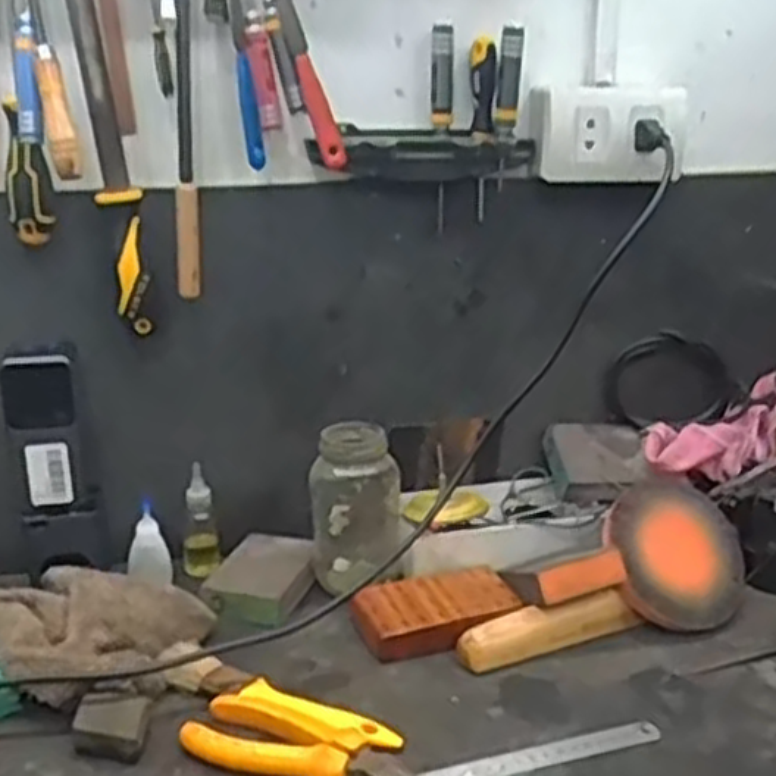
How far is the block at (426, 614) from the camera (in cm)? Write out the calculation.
Endpoints: (356, 629), (519, 597)
True size ~ 12.9 cm
Size in the image = sqrt((519 - 356)**2 + (629 - 597)**2) = 166 px
Focal length ~ 1010 px
Depth = focal length * true size / size in the image = 1010 * 12.9 / 166 = 78.5 cm
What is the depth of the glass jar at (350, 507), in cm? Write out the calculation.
Endpoints: (346, 420), (350, 589)
True size ~ 14.1 cm
Size in the image = sqrt((350 - 346)**2 + (589 - 420)**2) = 169 px
Depth = focal length * true size / size in the image = 1010 * 14.1 / 169 = 84.3 cm
